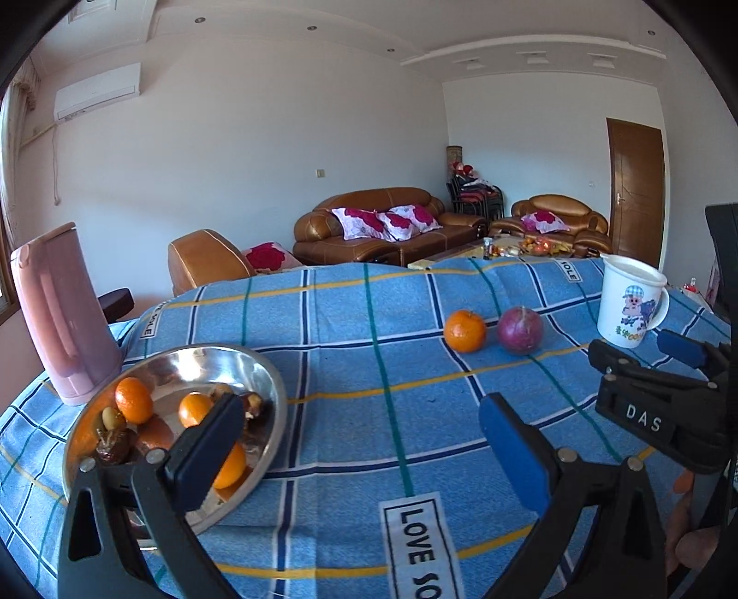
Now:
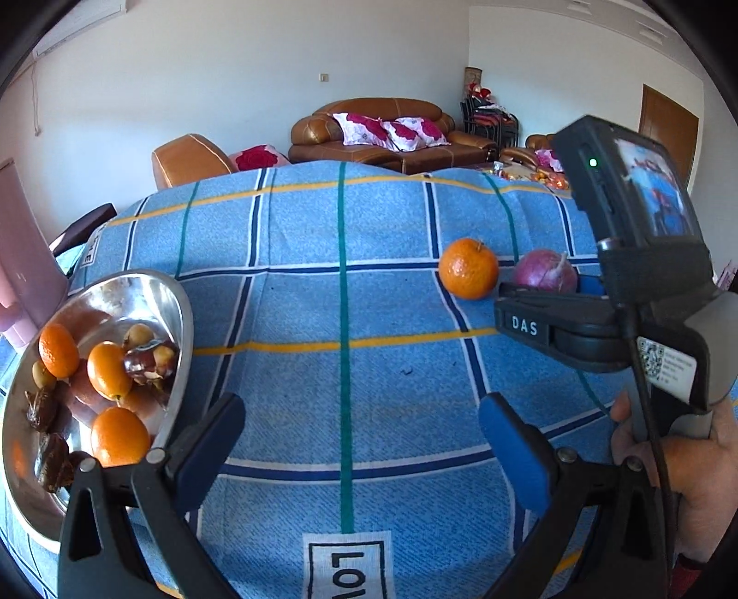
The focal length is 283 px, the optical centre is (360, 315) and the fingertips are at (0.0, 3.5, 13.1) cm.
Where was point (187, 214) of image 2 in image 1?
[246, 303]
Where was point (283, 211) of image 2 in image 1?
[326, 303]
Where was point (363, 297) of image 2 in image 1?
[393, 359]
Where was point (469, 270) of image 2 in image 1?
[464, 330]
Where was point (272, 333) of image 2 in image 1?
[333, 387]
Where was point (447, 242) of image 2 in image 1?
[447, 315]
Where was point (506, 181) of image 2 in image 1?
[487, 261]
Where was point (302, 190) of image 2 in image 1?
[338, 287]
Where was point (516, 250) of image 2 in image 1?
[499, 312]
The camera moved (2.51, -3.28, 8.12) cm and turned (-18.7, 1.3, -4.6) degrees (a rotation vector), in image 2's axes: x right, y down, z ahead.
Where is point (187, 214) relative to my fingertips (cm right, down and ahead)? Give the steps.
Same point in image 1: (246, 303)
Lens distortion: too large to triangulate
Depth by eye ≈ 22.8 cm
Right of the camera ≈ -17.1 cm
Down from the camera ≈ -10.0 cm
From the fingertips = (right, down, depth) - fingertips = (-17.1, -10.0, 22.8) - (0.0, 3.5, 13.1) = (-17.1, -13.5, 9.7) cm
Would the fingertips close on that exact spot? no
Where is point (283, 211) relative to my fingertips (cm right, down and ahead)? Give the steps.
Same point in image 1: (326, 303)
Lens distortion: too large to triangulate
Depth by eye ≈ 23.1 cm
Right of the camera ≈ -6.8 cm
Down from the camera ≈ -9.1 cm
From the fingertips = (right, down, depth) - fingertips = (-6.8, -9.1, 23.1) - (0.0, 3.5, 13.1) = (-6.8, -12.6, 10.0) cm
Would the fingertips close on that exact spot? no
